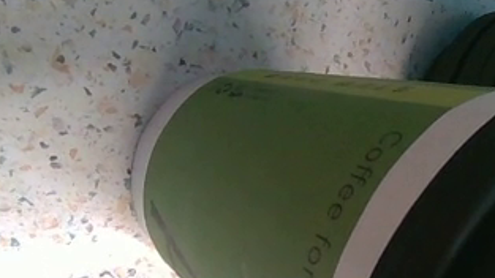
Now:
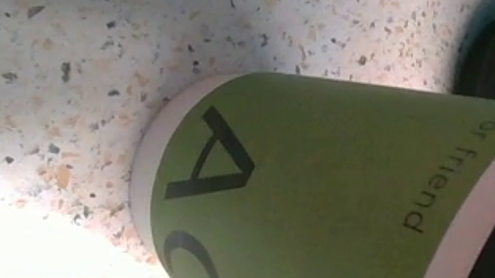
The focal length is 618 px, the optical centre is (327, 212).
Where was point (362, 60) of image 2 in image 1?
hidden
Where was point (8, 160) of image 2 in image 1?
out of view
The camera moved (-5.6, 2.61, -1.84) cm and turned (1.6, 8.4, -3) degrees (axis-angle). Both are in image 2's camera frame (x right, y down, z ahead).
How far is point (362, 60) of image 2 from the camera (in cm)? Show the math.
Match in image 1: hidden, so can't triangulate
Depth ~ 21.1 cm
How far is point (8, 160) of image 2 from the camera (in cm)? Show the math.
Match in image 1: out of view, so can't triangulate
Depth ~ 13.4 cm
